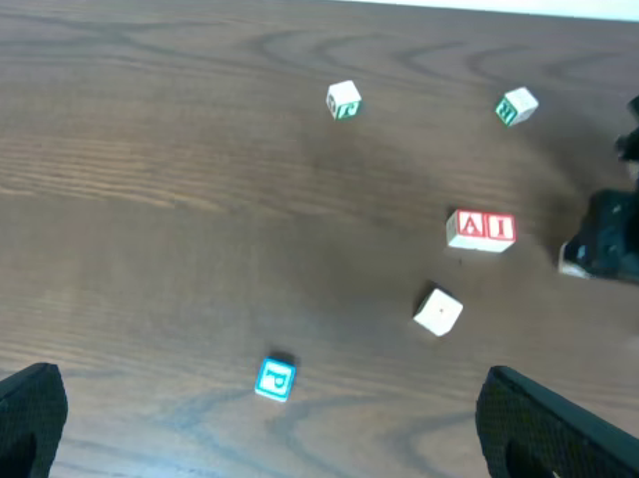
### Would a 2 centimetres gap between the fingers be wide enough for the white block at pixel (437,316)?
Nope

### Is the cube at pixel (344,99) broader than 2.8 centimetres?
Yep

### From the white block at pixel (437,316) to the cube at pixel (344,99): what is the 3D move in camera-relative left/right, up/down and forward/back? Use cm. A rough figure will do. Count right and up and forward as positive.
-7, +24, +10

